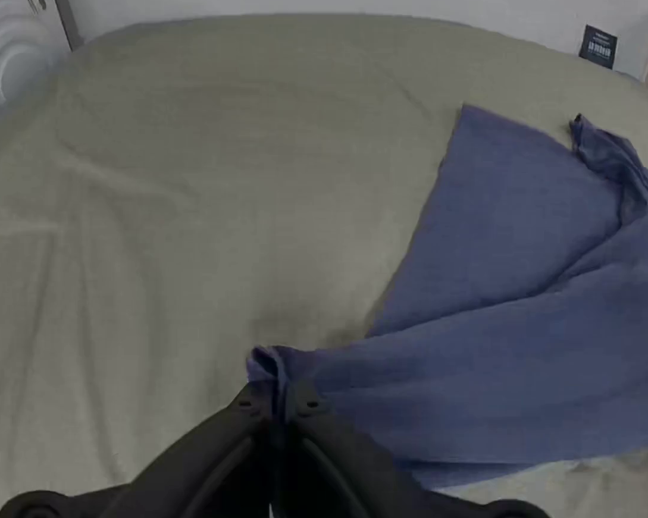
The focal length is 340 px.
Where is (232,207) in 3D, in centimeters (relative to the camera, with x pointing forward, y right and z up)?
(25.8, -7.2, 4.1)

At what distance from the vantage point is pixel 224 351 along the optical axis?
18.7 cm

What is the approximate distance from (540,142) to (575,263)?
17.6 centimetres

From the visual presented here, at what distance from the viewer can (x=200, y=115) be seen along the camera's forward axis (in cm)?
35.2

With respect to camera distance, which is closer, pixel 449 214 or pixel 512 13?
pixel 449 214

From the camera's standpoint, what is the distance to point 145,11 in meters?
0.808

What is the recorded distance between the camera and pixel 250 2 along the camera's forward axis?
2.707 ft

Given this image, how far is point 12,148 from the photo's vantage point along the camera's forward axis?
0.328 m

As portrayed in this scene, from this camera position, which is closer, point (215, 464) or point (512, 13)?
point (215, 464)

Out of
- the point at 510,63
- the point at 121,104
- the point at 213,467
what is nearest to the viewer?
the point at 213,467

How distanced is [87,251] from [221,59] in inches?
16.61

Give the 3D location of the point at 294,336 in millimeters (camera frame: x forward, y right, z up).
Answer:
(196, -17, -46)

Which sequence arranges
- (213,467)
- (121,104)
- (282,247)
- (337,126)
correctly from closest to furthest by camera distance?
1. (213,467)
2. (282,247)
3. (337,126)
4. (121,104)

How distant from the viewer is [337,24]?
67.2 centimetres

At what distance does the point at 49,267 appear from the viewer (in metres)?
0.215

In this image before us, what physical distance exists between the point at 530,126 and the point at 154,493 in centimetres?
50.0

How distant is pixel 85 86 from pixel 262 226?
513mm

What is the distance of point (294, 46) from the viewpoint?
0.527 m

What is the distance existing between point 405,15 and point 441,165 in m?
0.872

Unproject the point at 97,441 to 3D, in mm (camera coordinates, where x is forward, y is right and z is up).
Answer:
(146, -126, -108)

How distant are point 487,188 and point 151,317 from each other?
0.288m

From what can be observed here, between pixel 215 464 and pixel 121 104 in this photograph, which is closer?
pixel 215 464

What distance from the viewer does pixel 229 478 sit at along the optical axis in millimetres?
66
